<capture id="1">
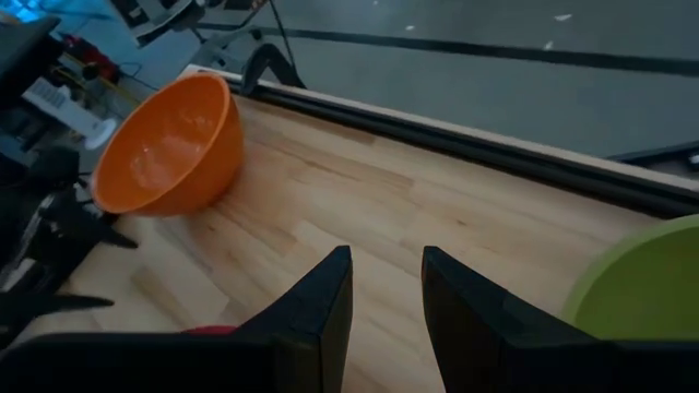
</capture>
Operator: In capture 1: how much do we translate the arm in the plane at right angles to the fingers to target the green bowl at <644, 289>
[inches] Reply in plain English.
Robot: That's 6.7 in to the right and 2.9 in down.
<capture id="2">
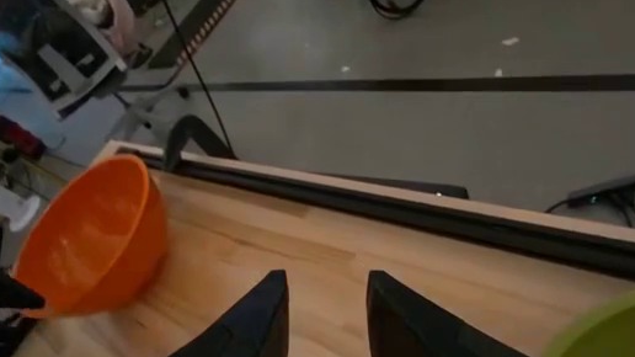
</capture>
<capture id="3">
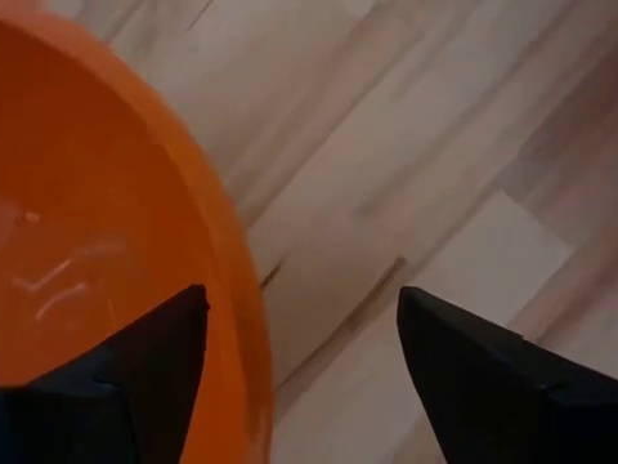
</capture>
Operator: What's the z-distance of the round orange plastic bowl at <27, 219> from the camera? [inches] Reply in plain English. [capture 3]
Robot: The camera is 7.5 in from the round orange plastic bowl at <27, 219>.
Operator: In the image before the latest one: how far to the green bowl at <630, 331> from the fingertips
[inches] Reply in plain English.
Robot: Distance is 7.8 in.
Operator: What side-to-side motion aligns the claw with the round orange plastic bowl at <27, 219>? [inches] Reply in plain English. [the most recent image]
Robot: My estimate is 4.9 in to the left.
